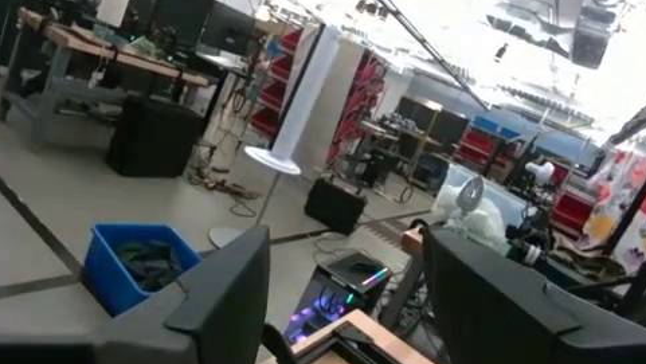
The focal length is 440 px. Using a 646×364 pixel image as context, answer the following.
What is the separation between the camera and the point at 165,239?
7.350 feet

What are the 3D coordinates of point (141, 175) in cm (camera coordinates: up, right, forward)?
(5.2, -140.8, 333.4)

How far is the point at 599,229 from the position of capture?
3.007 m

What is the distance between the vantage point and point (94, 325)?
69.39 inches

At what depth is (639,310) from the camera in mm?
1468

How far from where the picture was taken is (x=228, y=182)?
13.190ft

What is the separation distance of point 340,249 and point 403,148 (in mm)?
2233

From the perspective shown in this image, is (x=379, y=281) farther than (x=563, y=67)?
No

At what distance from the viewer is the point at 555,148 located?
14.991ft

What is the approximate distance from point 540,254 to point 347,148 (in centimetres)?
389.1

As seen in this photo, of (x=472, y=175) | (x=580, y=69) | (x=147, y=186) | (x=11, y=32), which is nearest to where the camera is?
(x=472, y=175)

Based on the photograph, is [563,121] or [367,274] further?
[563,121]

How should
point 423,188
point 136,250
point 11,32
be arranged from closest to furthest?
point 136,250
point 11,32
point 423,188

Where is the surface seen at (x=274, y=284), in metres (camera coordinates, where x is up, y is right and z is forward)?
(-0.635, -0.303, 2.719)

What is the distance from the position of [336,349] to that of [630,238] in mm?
2279

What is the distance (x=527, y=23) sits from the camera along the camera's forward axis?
4796 mm

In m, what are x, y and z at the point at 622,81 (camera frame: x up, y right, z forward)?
(1.066, 3.165, 4.605)

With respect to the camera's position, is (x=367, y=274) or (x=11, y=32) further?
(x=11, y=32)

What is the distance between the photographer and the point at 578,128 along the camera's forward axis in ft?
15.048

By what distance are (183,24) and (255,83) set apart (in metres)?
1.309

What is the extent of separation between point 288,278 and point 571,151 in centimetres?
335.9

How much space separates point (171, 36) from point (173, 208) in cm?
159.8

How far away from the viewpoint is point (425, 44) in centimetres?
512.5
